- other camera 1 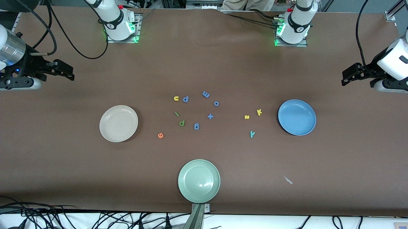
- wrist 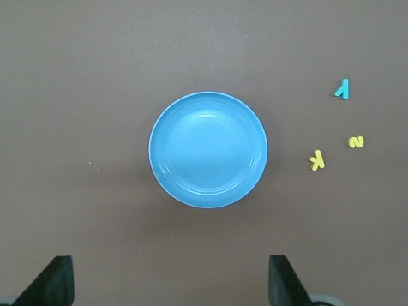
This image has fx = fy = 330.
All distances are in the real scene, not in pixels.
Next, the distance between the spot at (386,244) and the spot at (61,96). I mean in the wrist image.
roughly 63.3 cm
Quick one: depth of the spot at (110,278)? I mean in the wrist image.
roughly 61.6 cm
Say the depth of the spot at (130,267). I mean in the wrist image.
roughly 61.3 cm
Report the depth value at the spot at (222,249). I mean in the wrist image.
roughly 61.1 cm
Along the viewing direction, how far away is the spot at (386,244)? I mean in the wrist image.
roughly 61.5 cm
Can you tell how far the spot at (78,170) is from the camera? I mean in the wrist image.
roughly 58.0 cm
